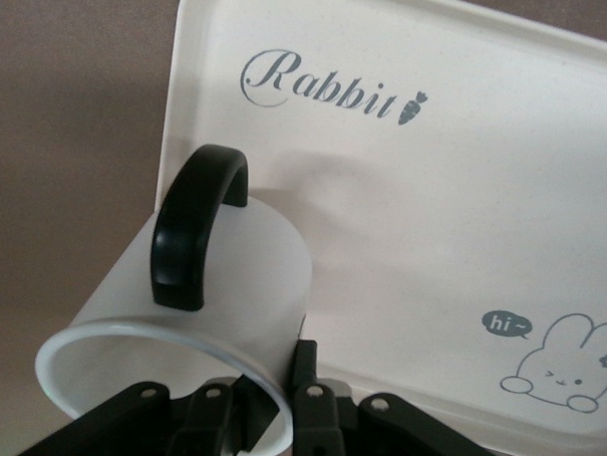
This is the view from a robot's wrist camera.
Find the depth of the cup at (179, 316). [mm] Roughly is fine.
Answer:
120 mm
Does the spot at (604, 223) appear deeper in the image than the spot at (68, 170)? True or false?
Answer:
false
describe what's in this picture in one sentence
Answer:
a black gripper is at the rim of a white mug with a black handle, which lies tipped over on the edge of a cream tray printed with the word "rabbit", a carrot and a cartoon bunny, on a brownish surface.
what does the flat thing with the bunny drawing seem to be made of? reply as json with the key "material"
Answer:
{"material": "plastic"}
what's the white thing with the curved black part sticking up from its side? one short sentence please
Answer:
it's a white mug lying on its side.
